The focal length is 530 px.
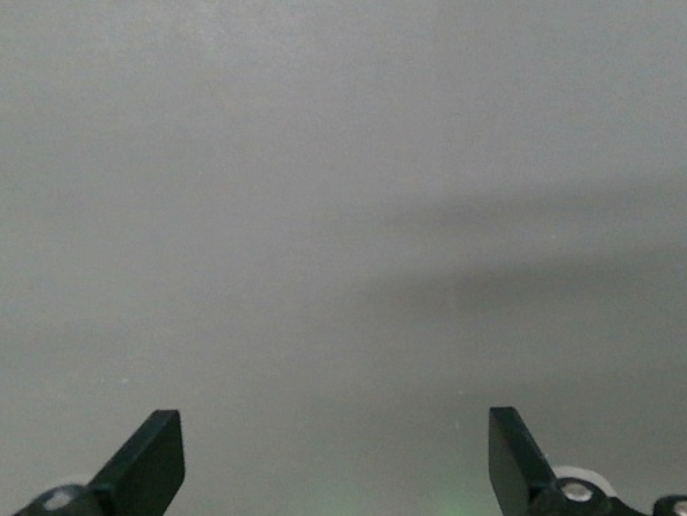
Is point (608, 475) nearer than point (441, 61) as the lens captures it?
No

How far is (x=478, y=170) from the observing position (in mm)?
526

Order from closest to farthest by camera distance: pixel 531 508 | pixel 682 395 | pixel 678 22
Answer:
pixel 531 508 → pixel 678 22 → pixel 682 395

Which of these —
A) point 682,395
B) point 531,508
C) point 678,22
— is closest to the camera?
point 531,508

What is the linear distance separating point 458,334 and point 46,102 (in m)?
0.49

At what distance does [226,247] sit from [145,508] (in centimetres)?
44.6

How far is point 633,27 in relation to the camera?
0.48 meters

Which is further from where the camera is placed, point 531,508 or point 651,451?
point 651,451

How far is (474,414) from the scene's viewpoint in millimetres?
611

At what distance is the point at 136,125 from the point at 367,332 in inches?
12.64

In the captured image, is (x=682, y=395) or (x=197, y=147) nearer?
(x=197, y=147)

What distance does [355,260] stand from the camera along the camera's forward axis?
1.843ft

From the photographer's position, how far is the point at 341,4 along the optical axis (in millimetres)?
486

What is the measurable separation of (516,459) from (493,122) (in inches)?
17.48

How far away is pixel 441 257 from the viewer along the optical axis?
1.822 ft

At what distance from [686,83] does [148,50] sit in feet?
1.72

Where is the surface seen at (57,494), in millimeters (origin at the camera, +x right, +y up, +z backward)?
(-58, -48, -111)

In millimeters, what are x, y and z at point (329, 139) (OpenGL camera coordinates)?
(-14, 119, -524)

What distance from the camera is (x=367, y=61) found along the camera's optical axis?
0.50 meters

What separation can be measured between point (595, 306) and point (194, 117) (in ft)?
1.53

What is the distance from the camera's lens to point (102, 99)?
52.5cm

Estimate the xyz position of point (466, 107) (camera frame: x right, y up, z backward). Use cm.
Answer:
(12.1, 14.8, -50.8)

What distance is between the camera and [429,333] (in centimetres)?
58.3
